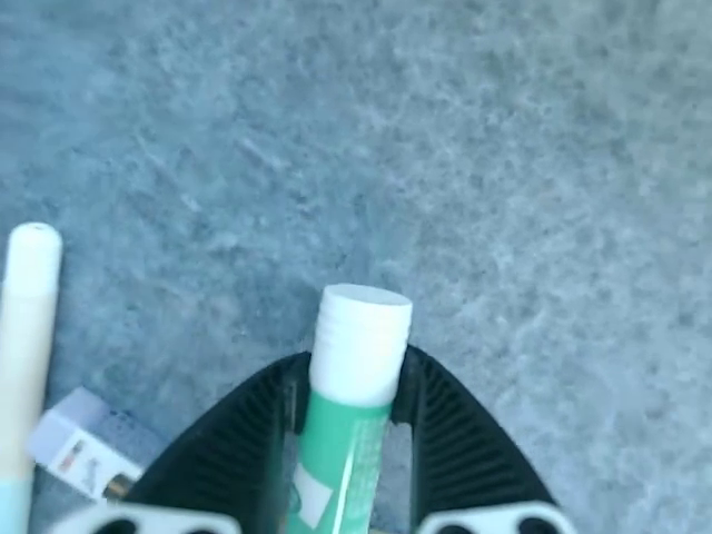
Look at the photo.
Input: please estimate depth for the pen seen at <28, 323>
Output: From the viewpoint of this photo, the pen seen at <28, 323> is 12.8 cm away.
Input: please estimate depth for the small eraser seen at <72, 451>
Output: From the viewpoint of this photo, the small eraser seen at <72, 451> is 13.0 cm away.
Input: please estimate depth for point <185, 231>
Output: From the viewpoint of this photo, point <185, 231> is 13.1 cm away.
